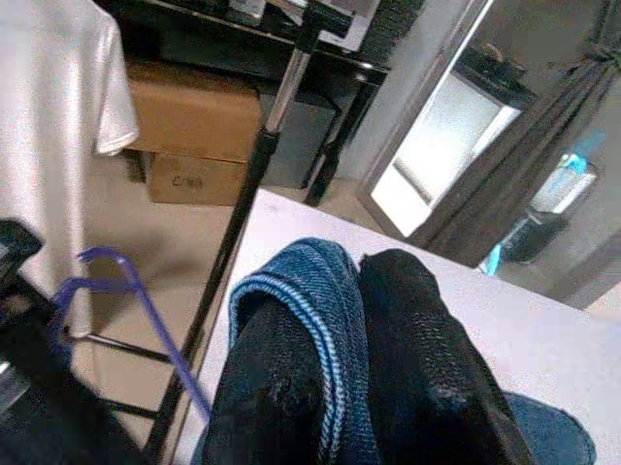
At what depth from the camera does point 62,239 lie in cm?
81.4

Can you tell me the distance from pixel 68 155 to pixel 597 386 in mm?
876

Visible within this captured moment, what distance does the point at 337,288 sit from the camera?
73mm

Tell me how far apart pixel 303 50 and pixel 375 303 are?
495 millimetres

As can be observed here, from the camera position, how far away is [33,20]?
0.561 m

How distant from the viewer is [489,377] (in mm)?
62

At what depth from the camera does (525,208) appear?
49.00 inches

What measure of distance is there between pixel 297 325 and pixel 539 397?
449 millimetres

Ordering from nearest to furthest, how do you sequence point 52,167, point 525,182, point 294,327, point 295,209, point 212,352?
point 294,327 → point 212,352 → point 295,209 → point 52,167 → point 525,182

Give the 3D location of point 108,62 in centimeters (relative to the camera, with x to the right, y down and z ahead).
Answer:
(-34.2, -28.3, 66.0)

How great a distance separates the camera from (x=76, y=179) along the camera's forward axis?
0.747 m

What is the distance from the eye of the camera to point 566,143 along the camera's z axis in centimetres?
114.7

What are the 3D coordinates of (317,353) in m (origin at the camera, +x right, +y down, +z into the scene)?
(0.001, 0.020, 0.063)

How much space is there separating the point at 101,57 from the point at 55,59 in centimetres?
6.9

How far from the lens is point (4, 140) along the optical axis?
2.081 ft

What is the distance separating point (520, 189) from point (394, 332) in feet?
4.392

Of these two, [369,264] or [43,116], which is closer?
[369,264]

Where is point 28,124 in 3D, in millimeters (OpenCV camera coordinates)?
(-455, -170, 631)

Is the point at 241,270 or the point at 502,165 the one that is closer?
the point at 241,270

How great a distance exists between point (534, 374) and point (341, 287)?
45.9 cm

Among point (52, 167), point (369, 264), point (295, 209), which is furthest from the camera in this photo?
point (52, 167)

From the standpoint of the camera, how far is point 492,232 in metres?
1.288

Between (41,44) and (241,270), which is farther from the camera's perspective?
(41,44)
